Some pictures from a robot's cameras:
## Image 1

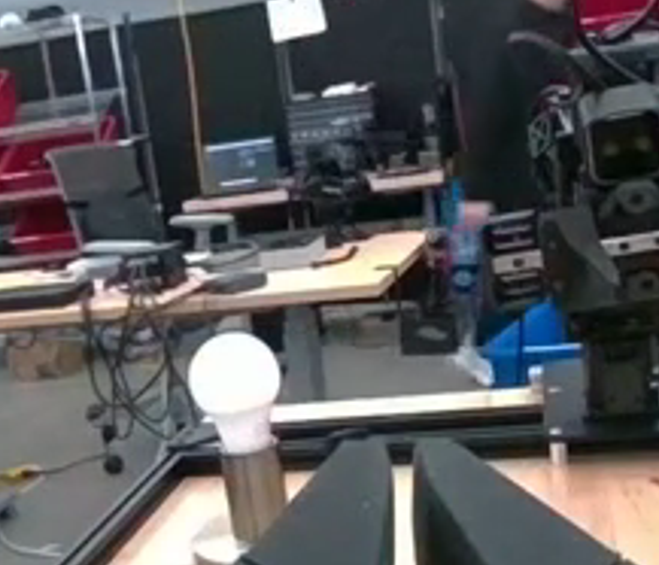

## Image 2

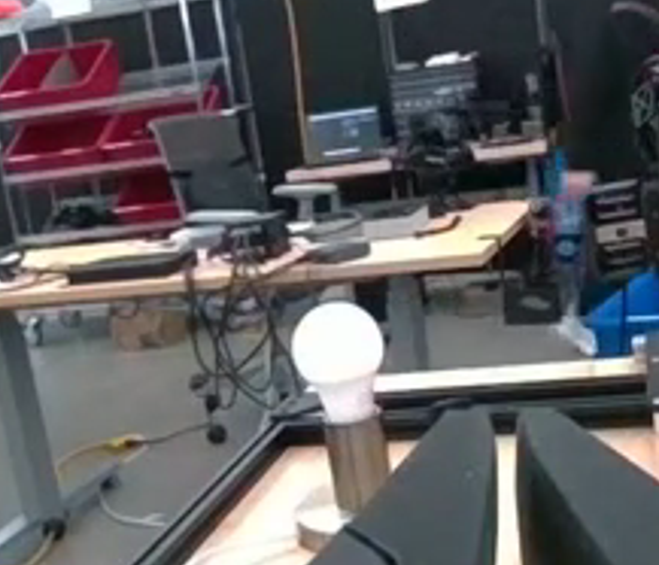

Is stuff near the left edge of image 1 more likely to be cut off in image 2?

No

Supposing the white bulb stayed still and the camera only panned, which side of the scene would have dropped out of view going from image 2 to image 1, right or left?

Left

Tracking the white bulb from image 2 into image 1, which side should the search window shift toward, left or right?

Left

